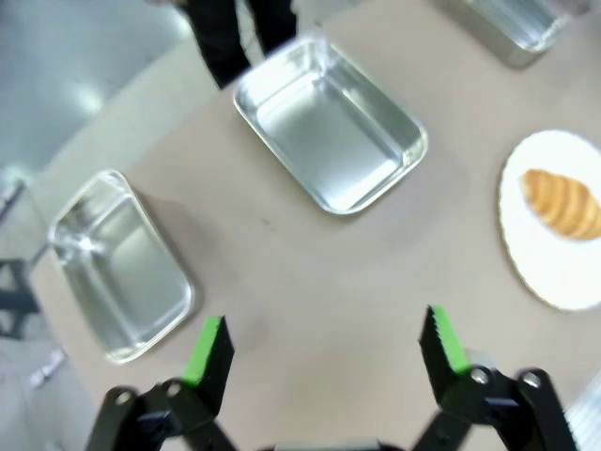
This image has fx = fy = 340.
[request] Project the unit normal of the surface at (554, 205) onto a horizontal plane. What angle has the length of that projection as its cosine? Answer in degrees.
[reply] 53°
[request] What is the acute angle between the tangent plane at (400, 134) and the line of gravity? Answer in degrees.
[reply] 13°
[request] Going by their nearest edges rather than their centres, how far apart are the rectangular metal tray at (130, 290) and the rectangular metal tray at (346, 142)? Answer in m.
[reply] 0.137 m
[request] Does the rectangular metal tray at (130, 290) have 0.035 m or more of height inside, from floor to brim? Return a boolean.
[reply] true
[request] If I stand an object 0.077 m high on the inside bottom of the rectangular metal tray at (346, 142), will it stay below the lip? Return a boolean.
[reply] false
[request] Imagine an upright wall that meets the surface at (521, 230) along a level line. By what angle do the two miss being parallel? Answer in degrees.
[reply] 84°
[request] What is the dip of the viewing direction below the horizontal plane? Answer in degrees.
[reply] 78°
